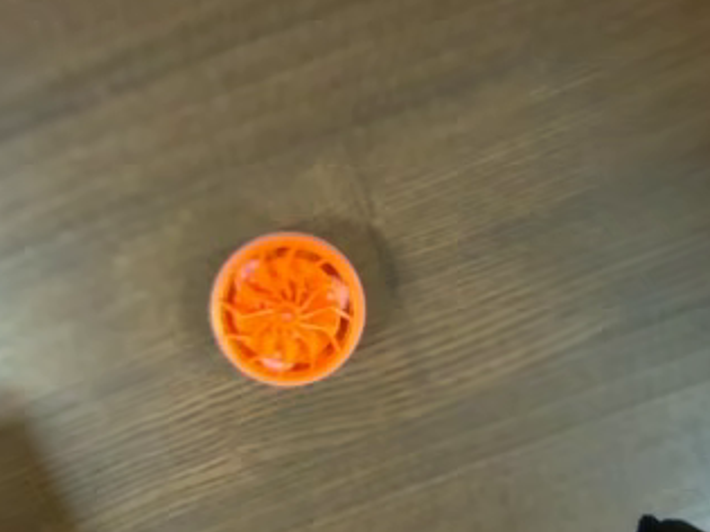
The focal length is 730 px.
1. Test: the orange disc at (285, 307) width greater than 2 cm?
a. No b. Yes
b
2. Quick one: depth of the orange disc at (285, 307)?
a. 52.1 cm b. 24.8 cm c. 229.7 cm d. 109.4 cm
b
